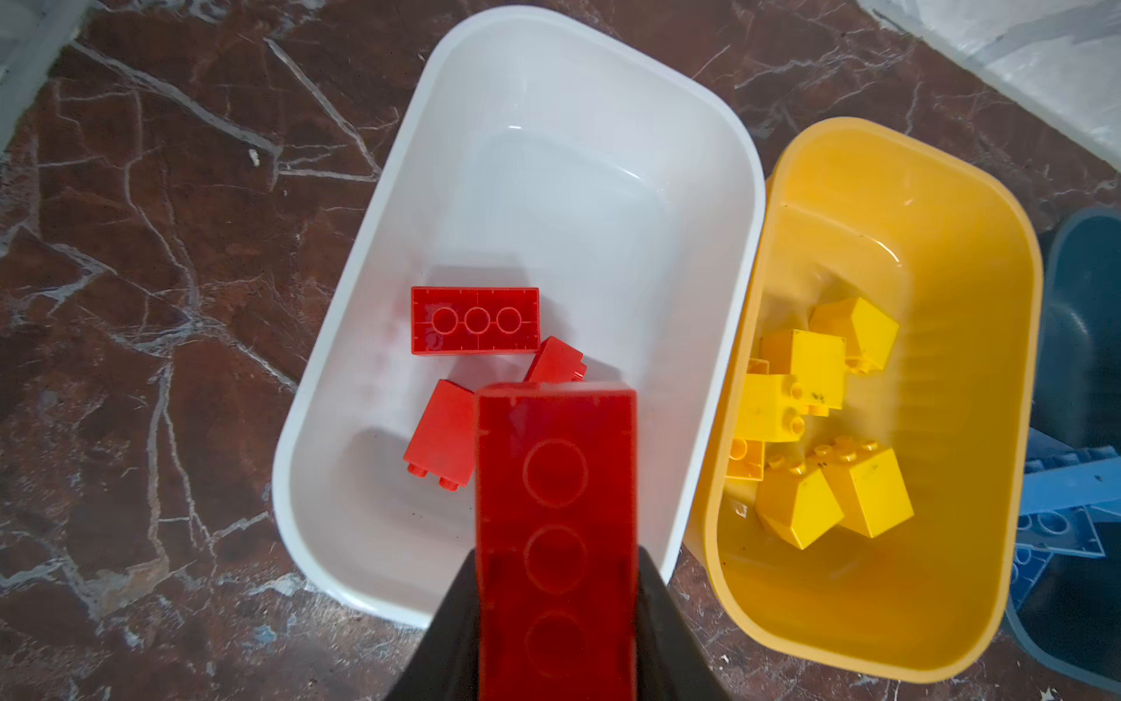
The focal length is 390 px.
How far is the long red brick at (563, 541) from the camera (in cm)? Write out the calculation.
Physical span ≈ 3.0 cm
Edge pixels: (476, 542), (635, 541)
Span in pixels = √((635 − 476)² + (542 − 541)²) = 159 px
Distance = focal length × physical span / span in pixels = 390 × 3.0 / 159 = 7.4 cm
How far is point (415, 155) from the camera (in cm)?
16.6
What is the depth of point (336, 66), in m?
0.22
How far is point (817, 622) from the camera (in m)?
0.22
